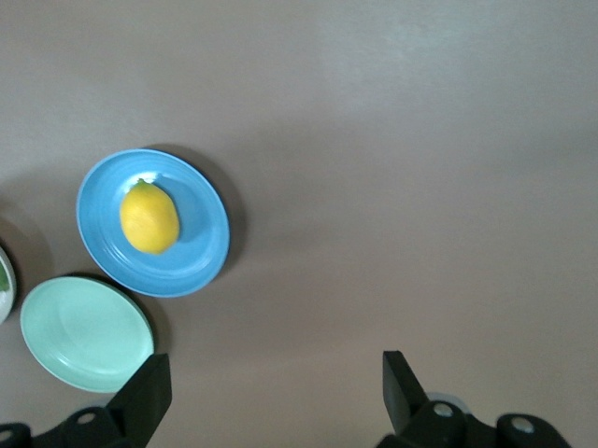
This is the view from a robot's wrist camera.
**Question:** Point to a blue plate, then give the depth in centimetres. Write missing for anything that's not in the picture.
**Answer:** 201,253, 47.5cm

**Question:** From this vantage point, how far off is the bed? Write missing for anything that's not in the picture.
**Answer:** missing

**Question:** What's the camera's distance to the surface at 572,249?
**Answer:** about 43.7cm

